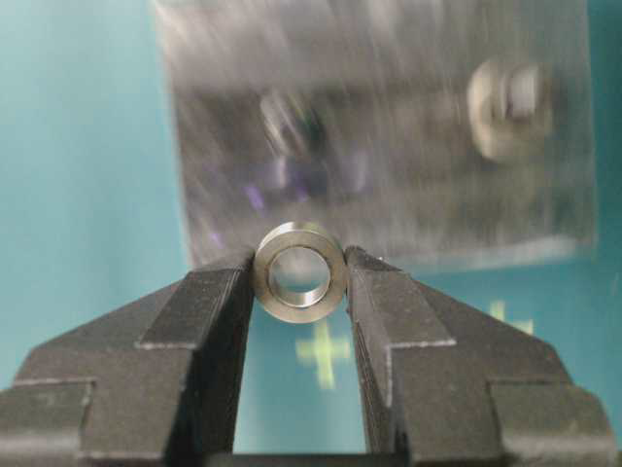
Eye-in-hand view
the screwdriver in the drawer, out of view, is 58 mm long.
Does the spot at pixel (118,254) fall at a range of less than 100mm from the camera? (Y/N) N.
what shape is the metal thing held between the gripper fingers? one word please ring
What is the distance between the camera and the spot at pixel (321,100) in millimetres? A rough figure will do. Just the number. 227
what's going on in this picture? a dark two-fingered gripper is holding a shiny metal ring above a teal surface with yellowish cross marks, with a blurry clear bag or sheet holding some small items behind it.
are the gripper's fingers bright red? no, they're dark grey or black.
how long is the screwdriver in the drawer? it's 58 mm long.
